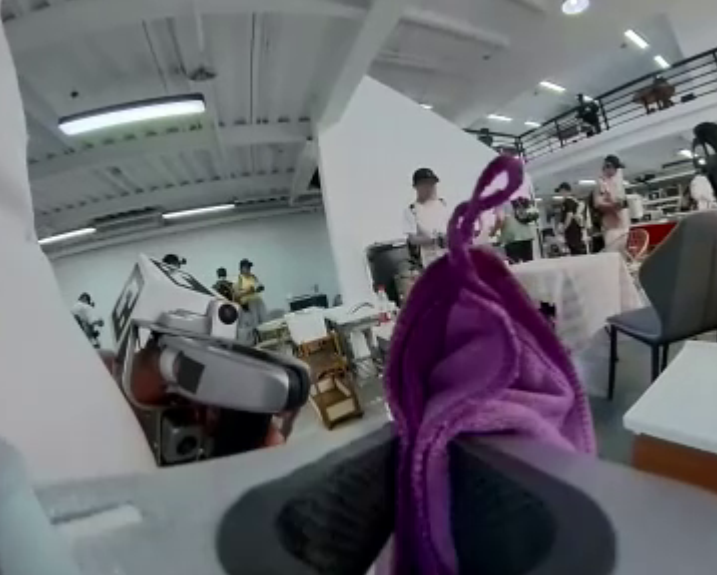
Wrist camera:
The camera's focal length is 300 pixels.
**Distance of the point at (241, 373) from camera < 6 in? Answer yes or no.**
No.

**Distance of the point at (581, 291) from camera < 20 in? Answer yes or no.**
No.

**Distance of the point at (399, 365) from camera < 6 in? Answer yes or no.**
Yes.

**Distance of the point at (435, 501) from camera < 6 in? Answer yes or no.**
Yes.

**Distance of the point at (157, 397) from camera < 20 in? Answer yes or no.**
Yes.

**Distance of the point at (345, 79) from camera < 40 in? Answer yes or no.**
No.

